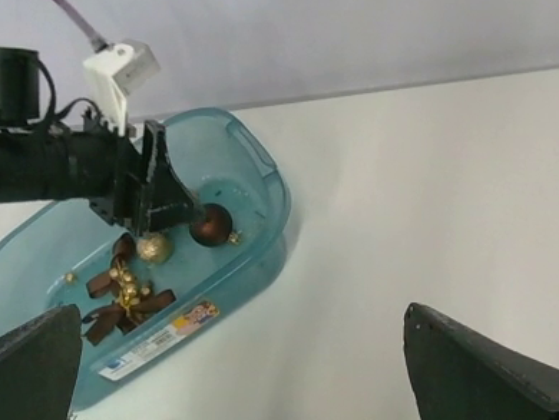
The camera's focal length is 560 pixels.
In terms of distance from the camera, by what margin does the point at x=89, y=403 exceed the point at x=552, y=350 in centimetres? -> about 12.3 centimeters
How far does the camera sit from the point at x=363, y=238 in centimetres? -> about 54.7 centimeters
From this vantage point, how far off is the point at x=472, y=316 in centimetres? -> about 45.9 centimeters
